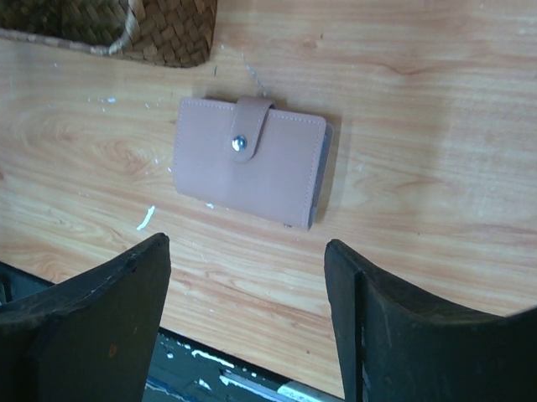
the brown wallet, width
4.2in
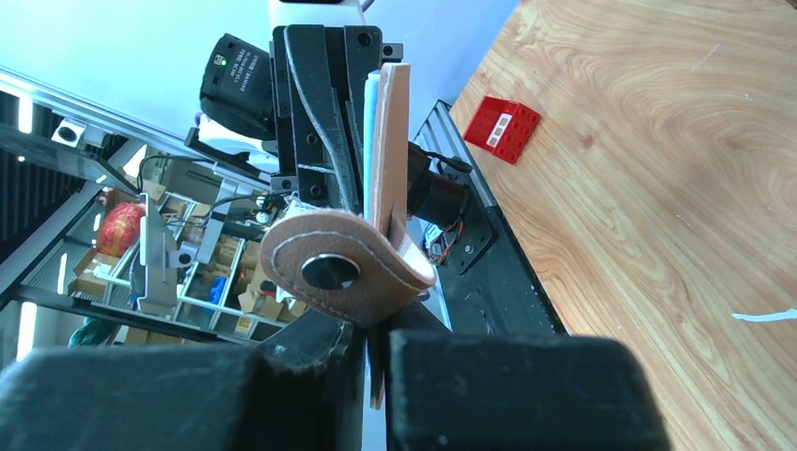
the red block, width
2.4in
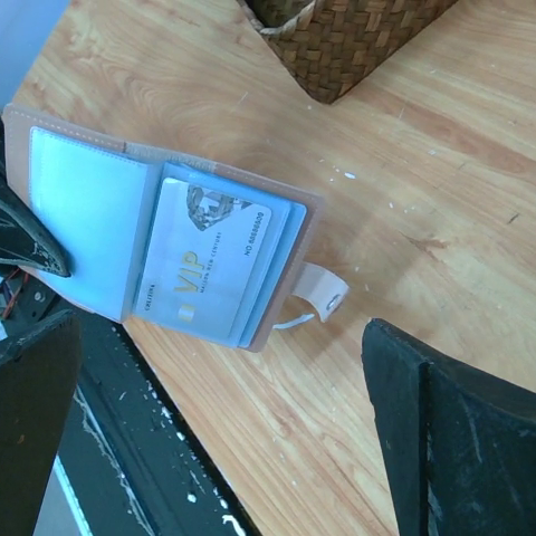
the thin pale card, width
2.1in
